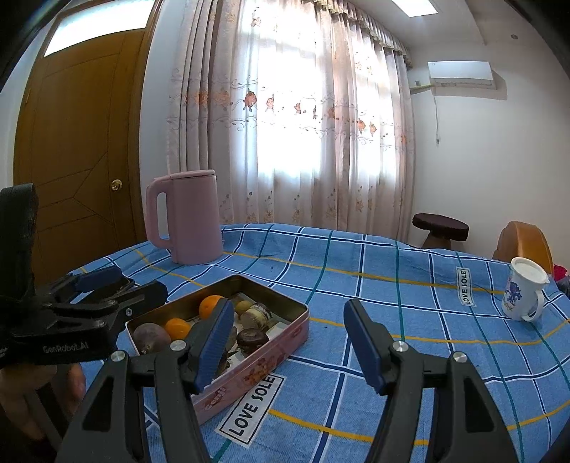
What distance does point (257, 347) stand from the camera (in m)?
0.231

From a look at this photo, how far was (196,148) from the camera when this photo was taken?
3.016 ft

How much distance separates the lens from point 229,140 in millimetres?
1009

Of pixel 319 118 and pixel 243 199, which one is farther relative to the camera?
pixel 319 118

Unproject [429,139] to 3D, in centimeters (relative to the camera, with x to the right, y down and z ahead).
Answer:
(162.5, -120.7, 189.1)

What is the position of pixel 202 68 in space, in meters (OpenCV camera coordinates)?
(-0.440, -0.915, 0.791)

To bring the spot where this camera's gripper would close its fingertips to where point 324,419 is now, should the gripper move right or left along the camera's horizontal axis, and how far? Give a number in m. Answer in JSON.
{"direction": "right", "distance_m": 0.034}

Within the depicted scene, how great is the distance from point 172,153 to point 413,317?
107.1cm

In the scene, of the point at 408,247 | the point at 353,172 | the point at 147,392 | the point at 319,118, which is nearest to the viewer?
the point at 147,392

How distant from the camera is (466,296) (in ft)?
1.040

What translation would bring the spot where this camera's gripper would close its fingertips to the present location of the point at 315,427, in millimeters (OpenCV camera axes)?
(24, 131, 19)

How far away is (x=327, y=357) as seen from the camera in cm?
23.7

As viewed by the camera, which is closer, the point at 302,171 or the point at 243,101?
the point at 243,101

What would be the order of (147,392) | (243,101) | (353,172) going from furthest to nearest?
1. (353,172)
2. (243,101)
3. (147,392)

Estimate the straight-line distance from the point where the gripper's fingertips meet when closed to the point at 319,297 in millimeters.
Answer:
244

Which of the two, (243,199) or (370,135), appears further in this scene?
(370,135)

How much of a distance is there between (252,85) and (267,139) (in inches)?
13.63

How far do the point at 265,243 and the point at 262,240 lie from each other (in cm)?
1.4

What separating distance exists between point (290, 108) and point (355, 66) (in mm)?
868

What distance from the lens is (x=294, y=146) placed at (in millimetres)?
1278

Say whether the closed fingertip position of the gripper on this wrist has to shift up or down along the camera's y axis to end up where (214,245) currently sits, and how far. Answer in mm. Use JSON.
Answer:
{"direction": "up", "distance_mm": 36}

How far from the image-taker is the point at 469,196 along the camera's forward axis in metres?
1.684

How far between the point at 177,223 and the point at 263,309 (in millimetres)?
302

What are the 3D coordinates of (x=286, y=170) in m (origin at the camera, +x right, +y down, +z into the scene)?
(-0.006, -0.463, 1.309)

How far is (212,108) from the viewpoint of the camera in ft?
3.033

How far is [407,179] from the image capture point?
2.066 meters

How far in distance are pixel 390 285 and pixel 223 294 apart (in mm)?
303
